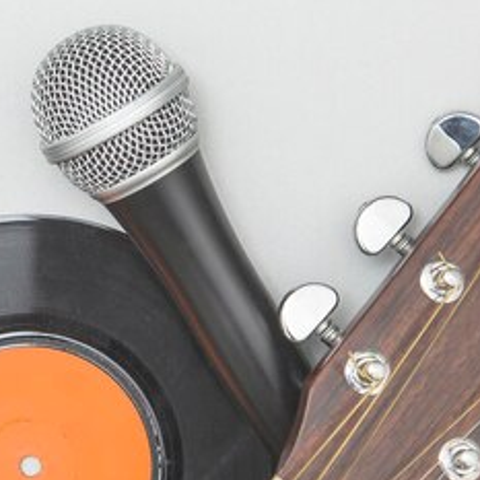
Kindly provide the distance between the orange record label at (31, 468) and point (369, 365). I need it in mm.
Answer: 125 millimetres
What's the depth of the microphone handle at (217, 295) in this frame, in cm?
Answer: 62.4 centimetres.
